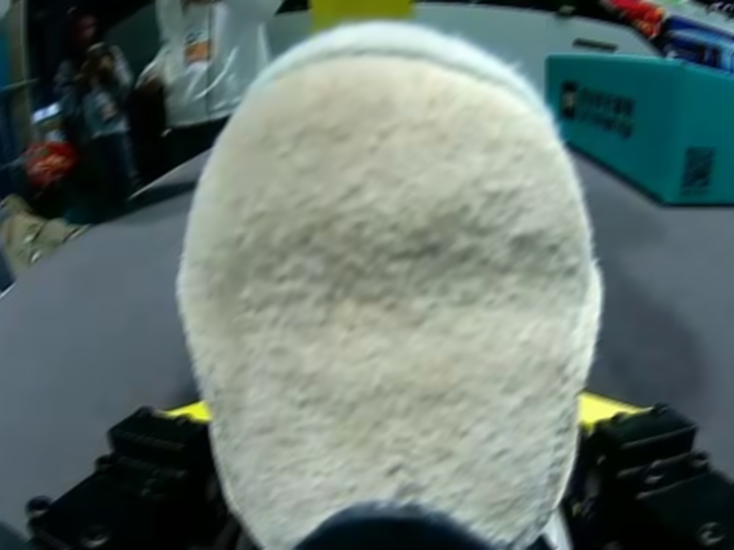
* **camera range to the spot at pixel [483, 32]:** 206.2 cm
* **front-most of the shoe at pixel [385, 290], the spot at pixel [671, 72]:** the shoe at pixel [385, 290]
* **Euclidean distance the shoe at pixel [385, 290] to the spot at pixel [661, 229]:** 31.8 cm
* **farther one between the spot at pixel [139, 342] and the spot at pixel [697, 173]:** the spot at pixel [697, 173]
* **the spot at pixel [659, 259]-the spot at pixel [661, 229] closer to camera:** the spot at pixel [659, 259]
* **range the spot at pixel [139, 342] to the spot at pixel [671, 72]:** 45.7 cm
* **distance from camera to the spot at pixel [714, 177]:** 27.1 cm
